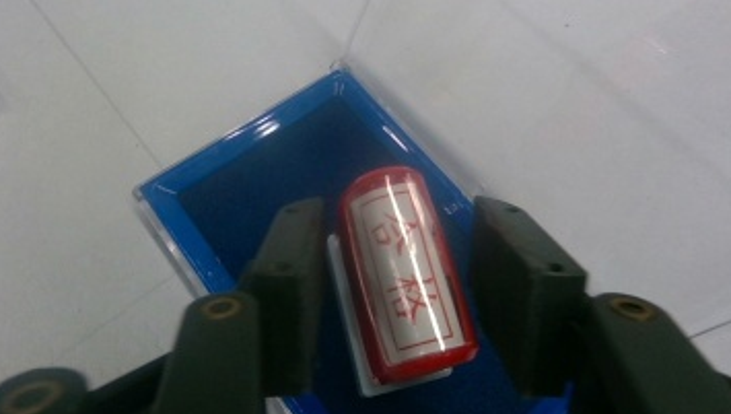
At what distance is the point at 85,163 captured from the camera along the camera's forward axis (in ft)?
0.520

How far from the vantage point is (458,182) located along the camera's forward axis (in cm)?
16.8

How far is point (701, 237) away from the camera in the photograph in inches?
6.64

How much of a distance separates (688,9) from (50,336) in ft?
0.979

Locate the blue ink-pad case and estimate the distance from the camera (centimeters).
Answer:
(221, 196), 14.2 centimeters

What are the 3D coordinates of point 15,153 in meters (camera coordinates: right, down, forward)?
(-0.127, -0.019, 0.158)

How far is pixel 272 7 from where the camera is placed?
0.196 meters

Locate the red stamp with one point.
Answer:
(406, 272)

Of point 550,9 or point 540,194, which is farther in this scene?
point 550,9

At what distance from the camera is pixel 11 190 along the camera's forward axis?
0.152m

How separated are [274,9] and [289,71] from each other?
0.113ft

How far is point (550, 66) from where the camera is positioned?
195 millimetres

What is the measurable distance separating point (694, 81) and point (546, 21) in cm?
6.9

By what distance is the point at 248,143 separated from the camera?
150mm

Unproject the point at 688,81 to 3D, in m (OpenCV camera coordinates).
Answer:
(0.143, -0.055, 0.199)

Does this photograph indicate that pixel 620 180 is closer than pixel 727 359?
No

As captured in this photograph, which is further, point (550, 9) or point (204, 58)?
point (550, 9)

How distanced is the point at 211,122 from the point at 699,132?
19.9 cm

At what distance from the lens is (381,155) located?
0.153 meters
